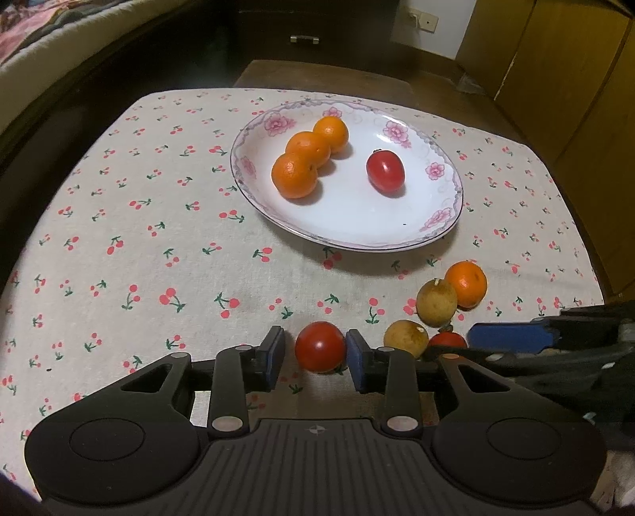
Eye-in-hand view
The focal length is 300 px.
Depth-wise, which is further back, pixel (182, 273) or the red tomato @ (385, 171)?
The red tomato @ (385, 171) is the more distant one.
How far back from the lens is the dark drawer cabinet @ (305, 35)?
Around 76.1 cm.
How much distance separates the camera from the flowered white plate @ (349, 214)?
22.3 cm or so.
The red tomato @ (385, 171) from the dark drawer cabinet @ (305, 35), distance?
They're about 87.9 cm apart.
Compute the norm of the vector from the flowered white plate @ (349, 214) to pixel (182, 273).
That's roughly 12.9 cm.
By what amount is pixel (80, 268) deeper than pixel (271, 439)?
Depth difference is 11.6 cm.
